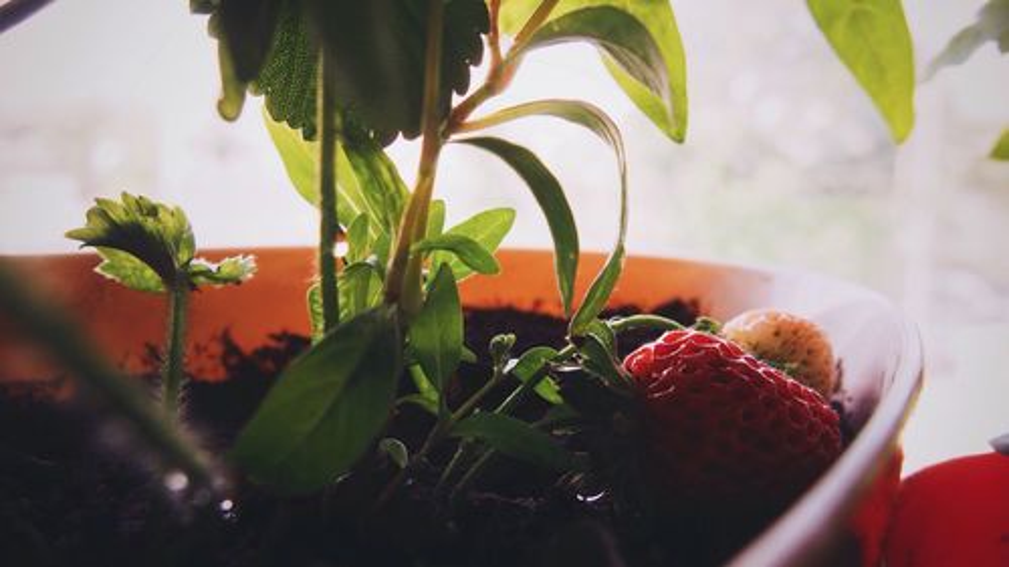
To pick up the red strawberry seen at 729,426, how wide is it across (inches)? 1.0in
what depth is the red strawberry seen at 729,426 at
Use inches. 6.9in
